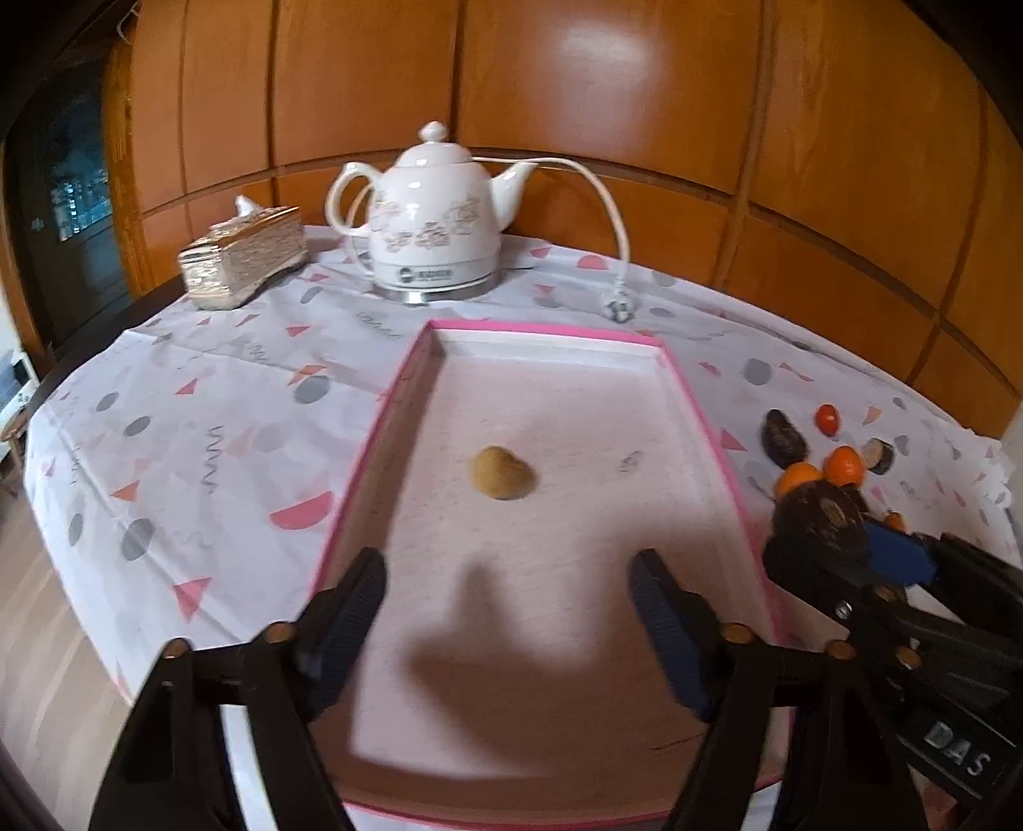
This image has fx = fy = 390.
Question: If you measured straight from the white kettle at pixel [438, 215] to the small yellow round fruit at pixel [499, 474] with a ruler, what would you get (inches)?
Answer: about 11.2 in

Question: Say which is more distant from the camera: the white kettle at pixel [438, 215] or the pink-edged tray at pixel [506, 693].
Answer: the white kettle

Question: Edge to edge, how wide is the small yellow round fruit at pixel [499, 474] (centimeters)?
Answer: about 2.3 cm

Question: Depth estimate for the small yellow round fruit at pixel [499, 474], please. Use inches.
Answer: about 7.5 in

